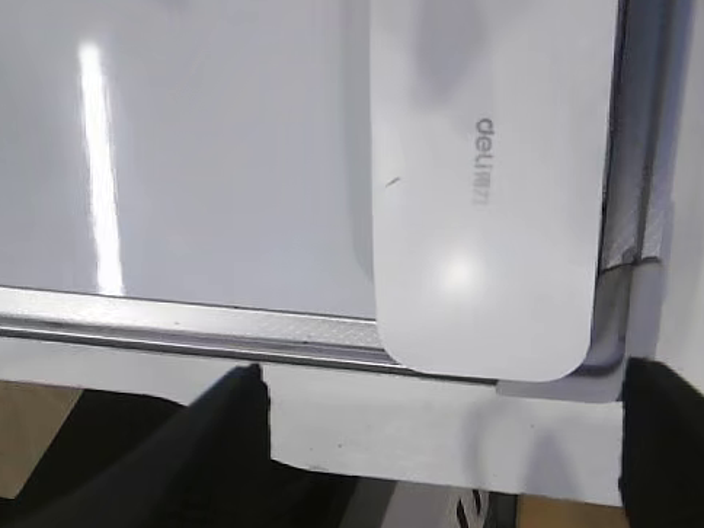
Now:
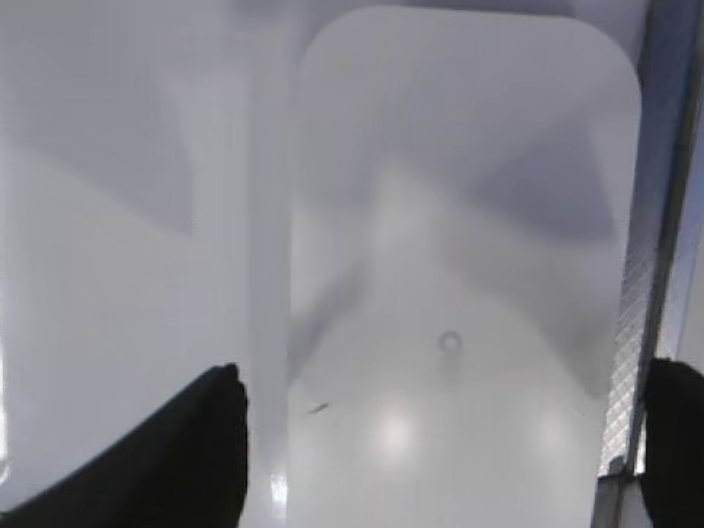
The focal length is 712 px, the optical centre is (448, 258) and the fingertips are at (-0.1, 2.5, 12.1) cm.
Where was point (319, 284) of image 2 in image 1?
[389, 84]
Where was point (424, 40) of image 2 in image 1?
out of view
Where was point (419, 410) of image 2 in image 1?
[466, 185]
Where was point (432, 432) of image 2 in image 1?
[477, 204]
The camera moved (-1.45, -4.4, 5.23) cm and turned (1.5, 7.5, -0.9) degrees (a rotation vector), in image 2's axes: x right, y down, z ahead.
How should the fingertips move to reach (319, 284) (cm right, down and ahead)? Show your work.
Same point in image 1: (389, 84)
Lens distortion: small
Corrected for the turn = (389, 84) rotated by (-1.5, -7.5, 0.9) degrees = (297, 99)
Parallax in y = 99 − 284 = -185 px
Pixels from centre = 99 − 258 = -159 px
Depth = (focal length × move down − pixels from centre × move ahead) / parallax = (712 × (-4.4) − (-159) × 5.23) / (-185) = (-3132.8 − (-831.57)) / (-185) = -2301.23 / (-185) = 12.4 cm
Right of the camera = (x − centre x) × depth / focal length = (319 − 448) × 12.4 / 712 = -2.2 cm
Down from the camera = (y − centre y) × depth / focal length = (284 − 258) × 12.4 / 712 = 0.5 cm
From the fingertips = (right, down, depth) − fingertips = (-2.2, 0.5, 12.4) − (-0.1, 2.5, 12.1) = (-2.1, -2.0, 0.3) cm
Between the fingers? maybe
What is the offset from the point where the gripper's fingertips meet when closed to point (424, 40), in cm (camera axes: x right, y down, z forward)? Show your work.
Same point in image 1: out of view, so can't triangulate
Depth by eye ≈ 12.5 cm
Right of the camera = (x − centre x) × depth / focal length = (424 − 448) × 12.5 / 712 = -0.4 cm
Down from the camera = (y − centre y) × depth / focal length = (40 − 258) × 12.5 / 712 = -3.8 cm
From the fingertips = (right, down, depth) − fingertips = (-0.4, -3.8, 12.5) − (-0.1, 2.5, 12.1) = (-0.3, -6.3, 0.4) cm
Between the fingers? no
